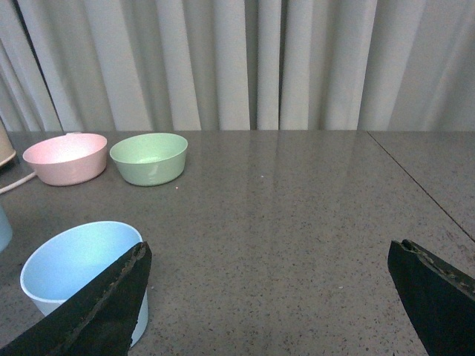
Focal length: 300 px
forward gap from fingertips along the gripper's axis to the green bowl at (151, 168) = 295 millimetres
the green bowl at (151, 168) left or right of hand = left
the pink bowl at (78, 166) left-right relation to gripper = left
